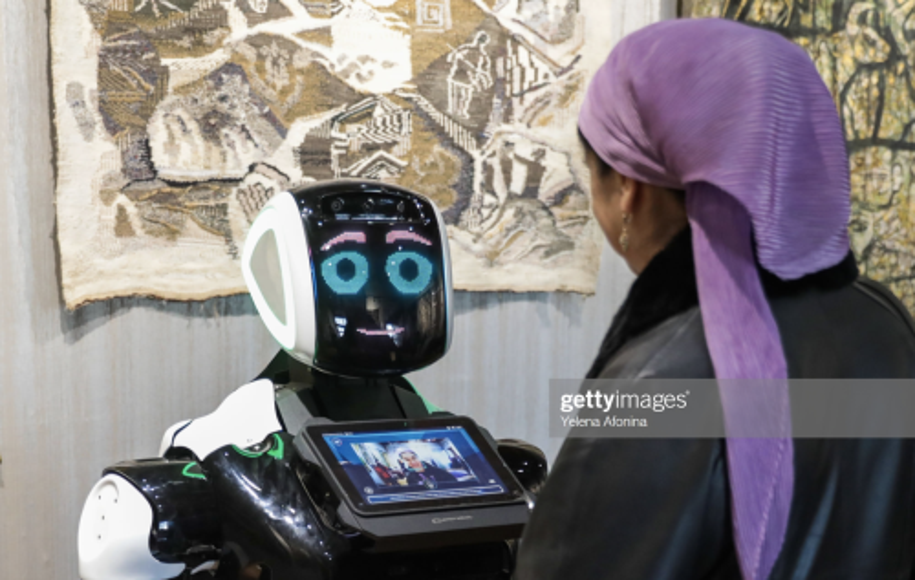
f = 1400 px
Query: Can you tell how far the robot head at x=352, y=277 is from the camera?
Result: Estimated at 1845 millimeters.
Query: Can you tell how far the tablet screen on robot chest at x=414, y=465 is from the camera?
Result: Estimated at 1750 millimeters.
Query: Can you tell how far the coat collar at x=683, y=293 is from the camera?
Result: Estimated at 1322 millimeters.
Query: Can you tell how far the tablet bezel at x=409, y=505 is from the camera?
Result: Estimated at 1680 millimeters.
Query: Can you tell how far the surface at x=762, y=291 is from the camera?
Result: Estimated at 1295 millimeters.
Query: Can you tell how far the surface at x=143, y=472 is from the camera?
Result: Estimated at 1736 millimeters.
